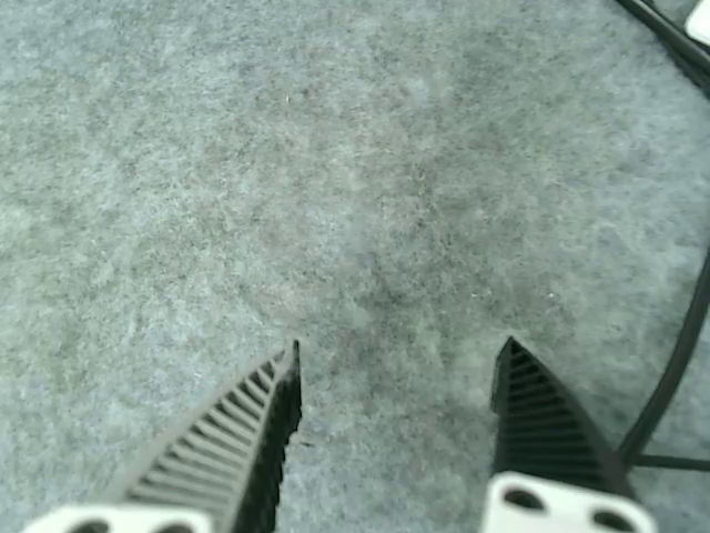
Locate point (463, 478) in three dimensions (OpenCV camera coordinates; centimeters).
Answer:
(3.3, 6.3, 15.1)

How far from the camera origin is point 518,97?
0.173m

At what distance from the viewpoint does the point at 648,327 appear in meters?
0.155

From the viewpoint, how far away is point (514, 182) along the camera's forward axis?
16.7cm

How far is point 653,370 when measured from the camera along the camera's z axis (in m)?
0.152

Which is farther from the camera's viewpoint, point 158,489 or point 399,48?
point 399,48

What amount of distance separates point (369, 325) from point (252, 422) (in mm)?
74

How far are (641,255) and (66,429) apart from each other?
19.3cm

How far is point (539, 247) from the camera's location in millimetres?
162

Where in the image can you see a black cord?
(677, 366)

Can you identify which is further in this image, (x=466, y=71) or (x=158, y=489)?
(x=466, y=71)

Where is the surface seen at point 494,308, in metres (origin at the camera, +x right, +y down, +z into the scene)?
(0.045, 0.013, 0.160)

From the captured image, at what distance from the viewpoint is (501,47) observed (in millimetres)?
178

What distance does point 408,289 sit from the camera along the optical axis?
6.42 inches

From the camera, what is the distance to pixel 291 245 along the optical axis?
16.9 cm

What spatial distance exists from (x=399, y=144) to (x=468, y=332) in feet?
0.222

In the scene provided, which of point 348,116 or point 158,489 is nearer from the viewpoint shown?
point 158,489

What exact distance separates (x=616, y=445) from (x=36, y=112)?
9.00 inches
